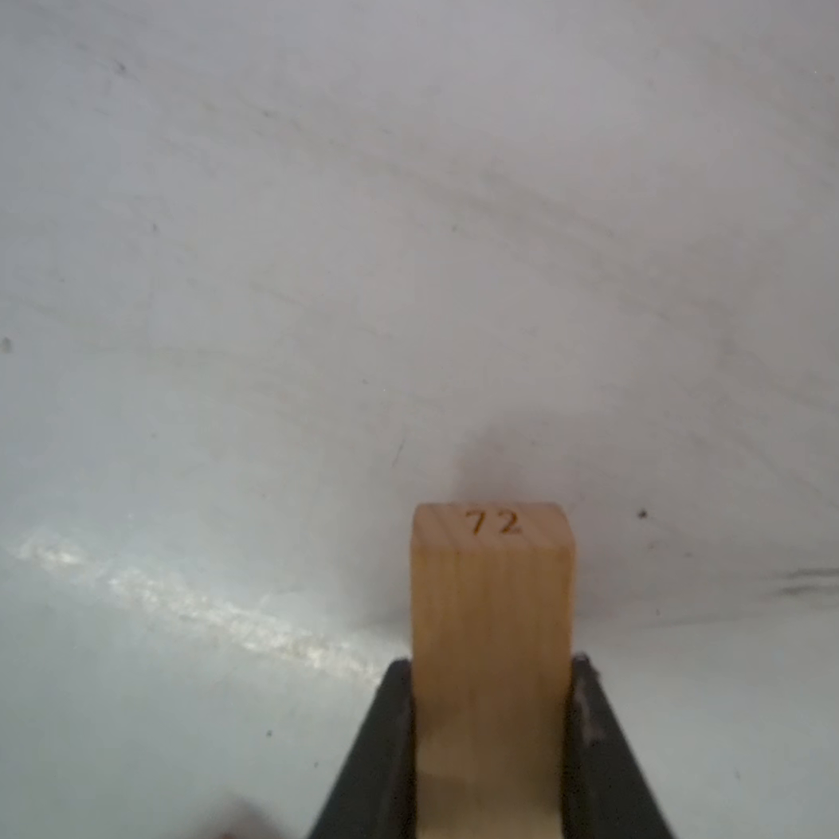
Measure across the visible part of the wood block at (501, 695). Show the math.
Actual size ≈ 2.3 cm
Endpoints: (413, 695), (567, 695)
Apparent size = 567 − 413 = 154 px
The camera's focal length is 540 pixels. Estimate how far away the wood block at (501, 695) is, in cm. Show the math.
Distance = focal length × actual size / apparent size = 540 × 2.3 / 154 = 8.1 cm
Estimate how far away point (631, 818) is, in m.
0.06
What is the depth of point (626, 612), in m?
0.11
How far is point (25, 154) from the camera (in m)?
0.09
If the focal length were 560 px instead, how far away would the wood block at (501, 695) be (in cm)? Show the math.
Distance = focal length × actual size / apparent size = 560 × 2.3 / 154 = 8.4 cm
